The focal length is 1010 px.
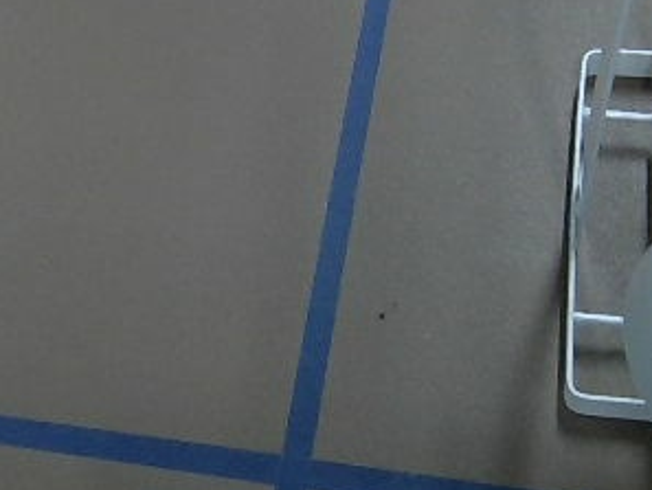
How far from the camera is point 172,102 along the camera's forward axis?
404 mm

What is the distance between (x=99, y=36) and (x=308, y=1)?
0.09 metres

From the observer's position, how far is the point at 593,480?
0.32m

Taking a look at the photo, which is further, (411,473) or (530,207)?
(530,207)

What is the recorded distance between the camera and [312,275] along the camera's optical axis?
361 mm

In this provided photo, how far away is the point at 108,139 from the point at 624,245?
197mm

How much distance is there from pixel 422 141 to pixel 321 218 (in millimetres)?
48

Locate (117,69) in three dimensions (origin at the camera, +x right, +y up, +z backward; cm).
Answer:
(-8.7, 7.3, -41.6)

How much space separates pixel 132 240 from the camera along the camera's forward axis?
37.7cm

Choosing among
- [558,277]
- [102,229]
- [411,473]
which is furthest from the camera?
[102,229]

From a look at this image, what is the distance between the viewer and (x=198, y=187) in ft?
1.26

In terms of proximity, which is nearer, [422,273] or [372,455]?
[372,455]

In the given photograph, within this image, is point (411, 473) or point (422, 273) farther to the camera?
point (422, 273)

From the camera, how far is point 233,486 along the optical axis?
33.0 cm

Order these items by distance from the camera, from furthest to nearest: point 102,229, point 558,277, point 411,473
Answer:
point 102,229, point 558,277, point 411,473

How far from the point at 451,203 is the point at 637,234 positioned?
2.47 inches

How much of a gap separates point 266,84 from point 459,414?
5.98 inches

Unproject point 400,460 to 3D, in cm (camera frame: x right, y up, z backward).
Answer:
(2.3, -6.8, -32.8)

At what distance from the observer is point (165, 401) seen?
1.137ft

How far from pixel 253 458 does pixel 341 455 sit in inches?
1.13

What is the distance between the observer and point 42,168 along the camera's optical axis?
0.40 meters

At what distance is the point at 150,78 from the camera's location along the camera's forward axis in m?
0.41

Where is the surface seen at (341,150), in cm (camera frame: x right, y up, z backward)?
(0.6, 3.6, -38.4)
